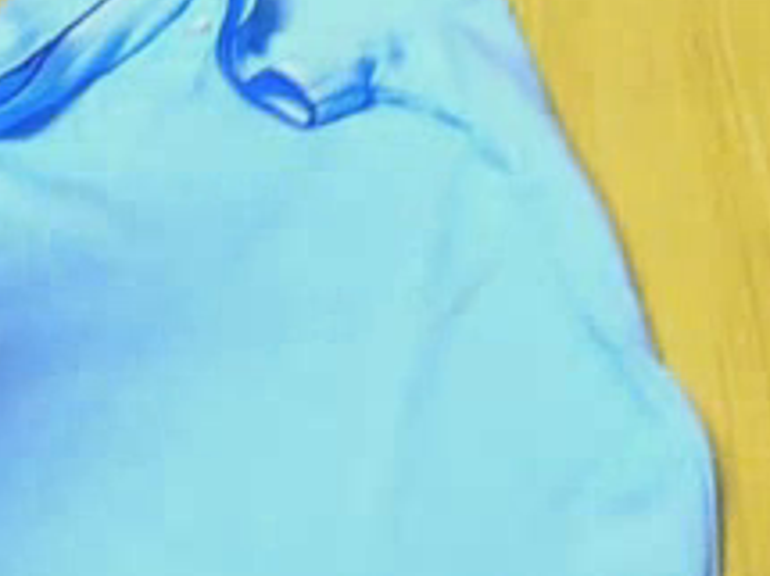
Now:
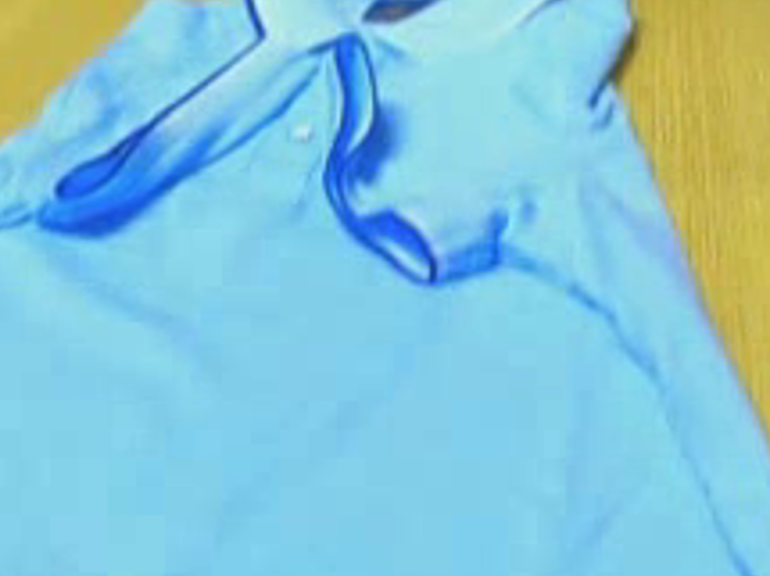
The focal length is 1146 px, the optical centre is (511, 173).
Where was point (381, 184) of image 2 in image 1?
[267, 52]
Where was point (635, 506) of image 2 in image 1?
[493, 279]
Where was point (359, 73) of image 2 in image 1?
out of view
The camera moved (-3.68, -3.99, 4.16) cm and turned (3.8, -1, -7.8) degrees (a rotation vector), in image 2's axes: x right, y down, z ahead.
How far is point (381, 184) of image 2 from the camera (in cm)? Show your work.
In image 1: (267, 52)
Lens distortion: too large to triangulate
Estimated depth: about 41.4 cm
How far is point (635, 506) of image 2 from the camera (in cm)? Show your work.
In image 1: (493, 279)
Lens distortion: too large to triangulate
Estimated depth: about 27.9 cm
